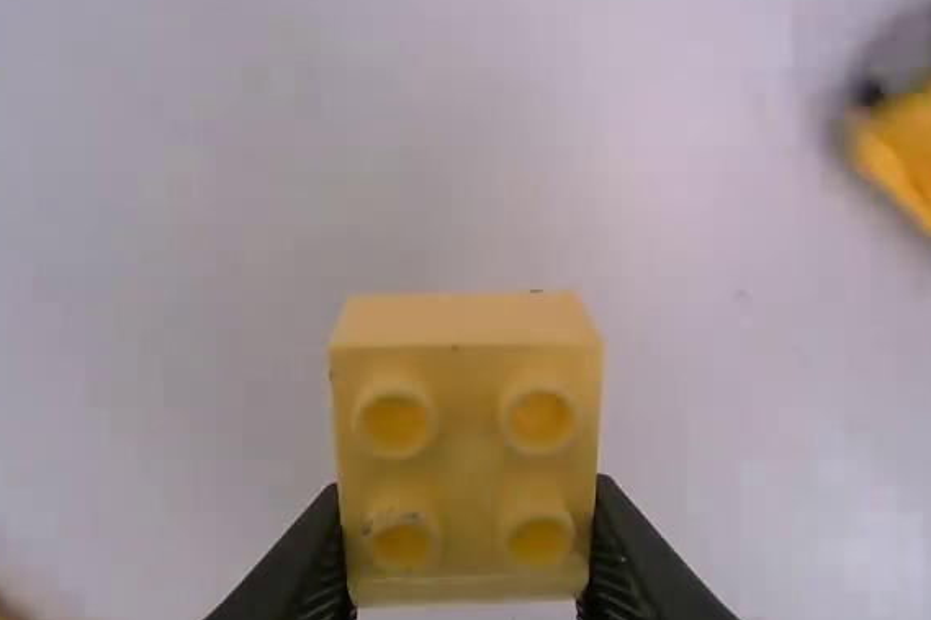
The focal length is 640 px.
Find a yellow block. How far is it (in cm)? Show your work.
Location: (468, 395)
Edge pixels: (463, 297), (475, 600)
Size in pixels = √((475 - 463)² + (600 - 297)²) = 303 px
Physical size ≈ 4.1 cm
Distance from the camera = focal length · physical size / size in pixels = 640 · 4.1 / 303 = 8.7 cm
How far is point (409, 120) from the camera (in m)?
0.172
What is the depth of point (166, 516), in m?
0.213
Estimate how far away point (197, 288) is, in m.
0.190
